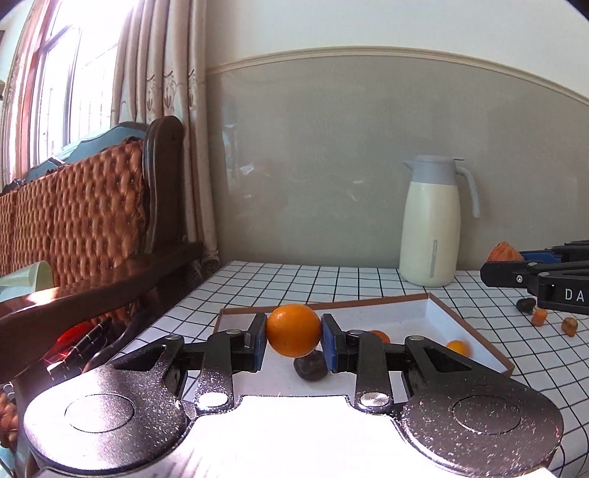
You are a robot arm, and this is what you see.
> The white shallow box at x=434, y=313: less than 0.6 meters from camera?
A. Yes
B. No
A. Yes
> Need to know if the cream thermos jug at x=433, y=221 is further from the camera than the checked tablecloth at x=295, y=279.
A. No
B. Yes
A. No
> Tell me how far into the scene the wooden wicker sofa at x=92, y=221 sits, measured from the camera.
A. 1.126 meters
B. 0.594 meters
B. 0.594 meters
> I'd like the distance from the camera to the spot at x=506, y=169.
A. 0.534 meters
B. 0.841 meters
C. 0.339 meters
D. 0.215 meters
A. 0.534 meters
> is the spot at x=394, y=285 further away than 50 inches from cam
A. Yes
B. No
B. No
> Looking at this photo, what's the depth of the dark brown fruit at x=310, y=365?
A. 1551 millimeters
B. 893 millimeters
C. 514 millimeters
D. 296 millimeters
D. 296 millimeters
